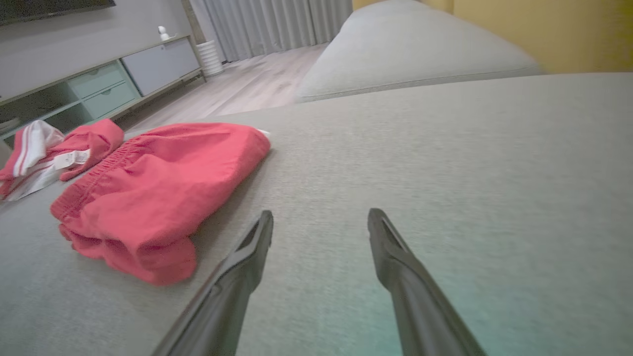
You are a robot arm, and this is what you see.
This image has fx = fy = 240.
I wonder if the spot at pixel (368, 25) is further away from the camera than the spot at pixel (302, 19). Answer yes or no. no
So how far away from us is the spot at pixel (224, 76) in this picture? 9.4 ft
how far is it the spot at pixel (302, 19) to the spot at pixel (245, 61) 3.2 ft
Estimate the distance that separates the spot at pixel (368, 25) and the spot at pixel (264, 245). 3.9 ft
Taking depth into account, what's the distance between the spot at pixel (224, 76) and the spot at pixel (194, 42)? 1.5 ft
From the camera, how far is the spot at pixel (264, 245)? 0.3 ft
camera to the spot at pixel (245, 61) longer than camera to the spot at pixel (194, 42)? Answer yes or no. yes
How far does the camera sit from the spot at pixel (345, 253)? 0.5 ft
